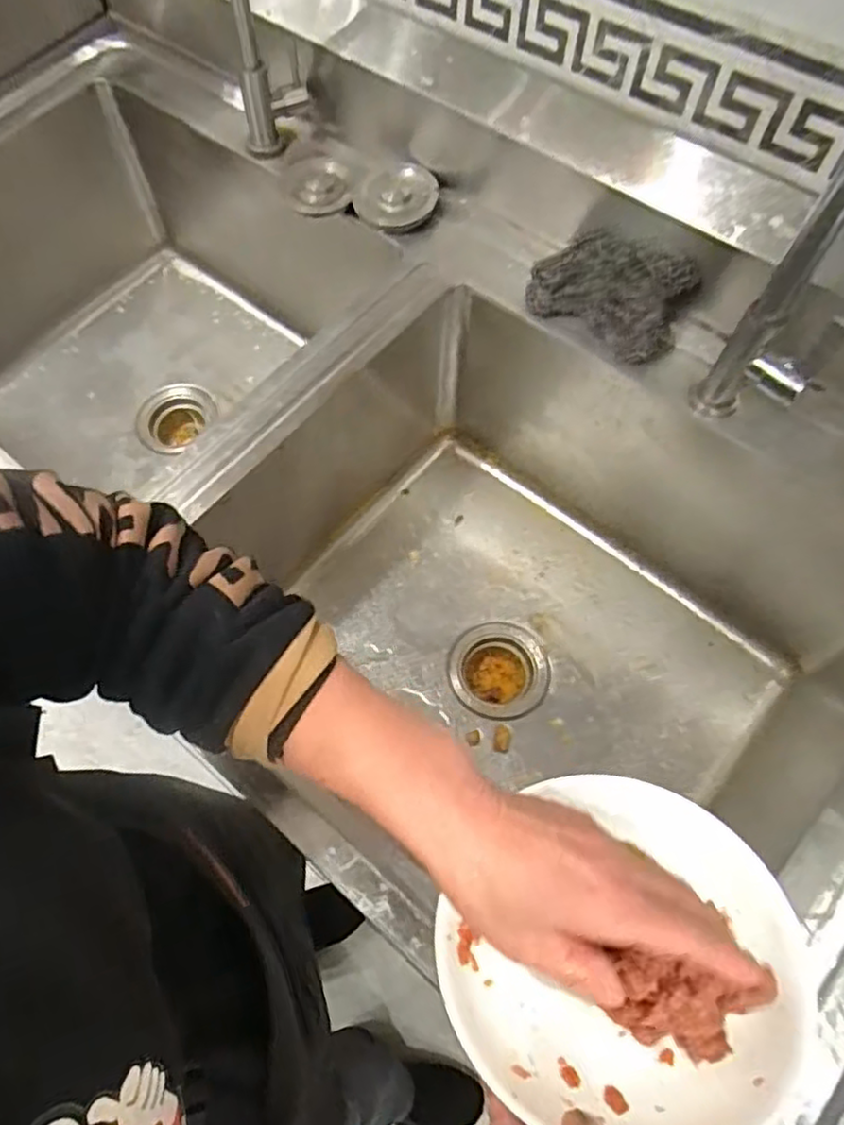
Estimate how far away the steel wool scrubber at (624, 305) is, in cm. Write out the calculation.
Endpoints: (531, 269), (673, 343)
True size ≈ 14.0 cm
Apparent size = √((673 - 531)² + (343 - 269)²) = 160 px
Focal length ≈ 670 px
Distance from the camera = focal length · true size / apparent size = 670 · 14.0 / 160 = 58.6 cm
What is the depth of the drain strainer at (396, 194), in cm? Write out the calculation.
Endpoints: (351, 199), (440, 199)
True size ≈ 8.9 cm
Apparent size = 440 - 351 = 89 px
Distance from the camera = focal length · true size / apparent size = 670 · 8.9 / 89 = 67.0 cm
